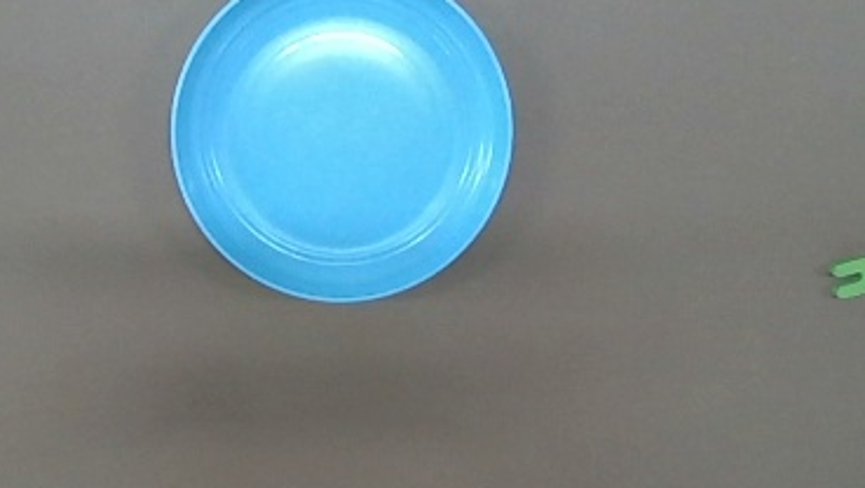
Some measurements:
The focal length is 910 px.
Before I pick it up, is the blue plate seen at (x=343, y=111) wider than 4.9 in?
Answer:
yes
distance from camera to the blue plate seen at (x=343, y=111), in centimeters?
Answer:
The camera is 53.7 cm from the blue plate seen at (x=343, y=111).
